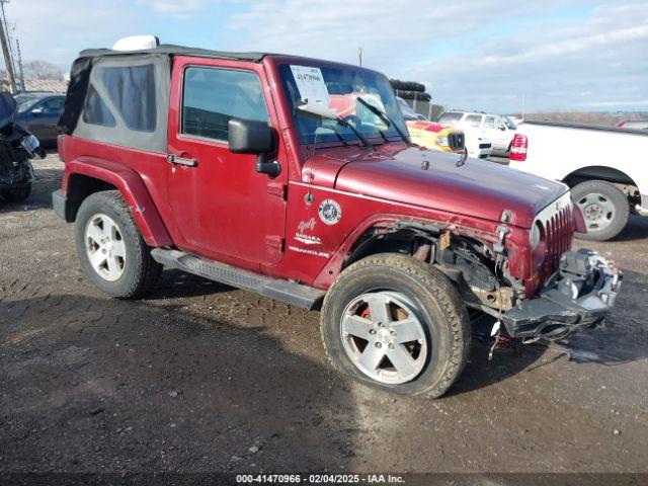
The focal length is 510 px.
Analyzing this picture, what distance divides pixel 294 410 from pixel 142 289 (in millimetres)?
2066

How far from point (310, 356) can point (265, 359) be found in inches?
12.7

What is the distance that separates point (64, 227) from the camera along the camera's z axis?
274 inches

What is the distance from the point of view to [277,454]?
268cm

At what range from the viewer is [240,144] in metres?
3.21

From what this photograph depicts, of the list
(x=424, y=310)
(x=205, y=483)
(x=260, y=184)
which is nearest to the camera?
(x=205, y=483)

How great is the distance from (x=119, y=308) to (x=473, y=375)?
2973mm

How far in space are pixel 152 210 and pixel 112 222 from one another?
0.51 m

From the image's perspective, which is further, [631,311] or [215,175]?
[631,311]

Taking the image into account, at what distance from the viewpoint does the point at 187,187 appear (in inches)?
154

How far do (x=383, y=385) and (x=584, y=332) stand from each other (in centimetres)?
210

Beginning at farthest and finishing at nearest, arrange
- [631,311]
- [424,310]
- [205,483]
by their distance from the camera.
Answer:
[631,311] → [424,310] → [205,483]

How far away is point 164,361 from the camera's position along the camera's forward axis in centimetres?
356

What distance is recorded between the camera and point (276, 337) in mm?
3973

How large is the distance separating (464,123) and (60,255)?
59.3ft

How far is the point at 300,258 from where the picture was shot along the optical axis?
354 cm

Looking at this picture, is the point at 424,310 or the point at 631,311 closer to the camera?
the point at 424,310

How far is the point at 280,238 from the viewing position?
11.7ft

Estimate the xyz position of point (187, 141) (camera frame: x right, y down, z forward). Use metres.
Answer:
(-1.03, -0.77, 3.85)

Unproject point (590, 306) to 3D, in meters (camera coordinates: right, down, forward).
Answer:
(1.56, 0.37, 2.96)

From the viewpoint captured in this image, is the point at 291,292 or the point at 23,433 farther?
the point at 291,292

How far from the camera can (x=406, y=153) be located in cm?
390

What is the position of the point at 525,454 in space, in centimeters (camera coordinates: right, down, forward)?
(110, 115, 275)
